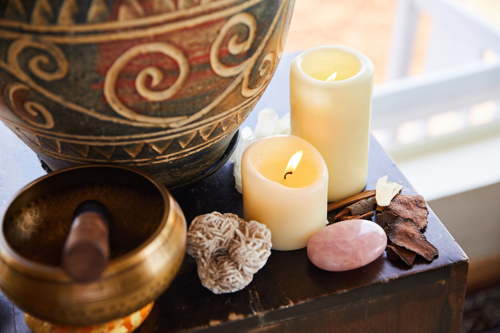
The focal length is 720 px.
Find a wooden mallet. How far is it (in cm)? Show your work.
Pixel: (87, 242)
Endpoints: (81, 281), (94, 200)
Size in pixels = √((94 - 81)² + (281 - 200)²) = 82 px
Physical size ≈ 5.5 cm
Depth = focal length × physical size / size in pixels = 720 × 5.5 / 82 = 48.3 cm
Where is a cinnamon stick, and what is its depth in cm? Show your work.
Pixel: (350, 200)
Endpoints: (326, 209), (374, 191)
Size in pixels = √((374 - 326)² + (209 - 191)²) = 51 px
Physical size ≈ 4.7 cm
Depth = focal length × physical size / size in pixels = 720 × 4.7 / 51 = 66.4 cm
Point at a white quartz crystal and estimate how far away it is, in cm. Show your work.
Pixel: (259, 132)
Endpoints: (232, 173), (287, 113)
Size in pixels = √((287 - 232)² + (173 - 113)²) = 81 px
Physical size ≈ 8.0 cm
Depth = focal length × physical size / size in pixels = 720 × 8.0 / 81 = 71.1 cm
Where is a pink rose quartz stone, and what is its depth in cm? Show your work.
Pixel: (346, 244)
Endpoints: (307, 253), (386, 236)
Size in pixels = √((386 - 307)² + (253 - 236)²) = 81 px
Physical size ≈ 6.6 cm
Depth = focal length × physical size / size in pixels = 720 × 6.6 / 81 = 58.7 cm
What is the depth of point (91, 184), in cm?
58.2
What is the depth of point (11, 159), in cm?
73.9
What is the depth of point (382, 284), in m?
0.59
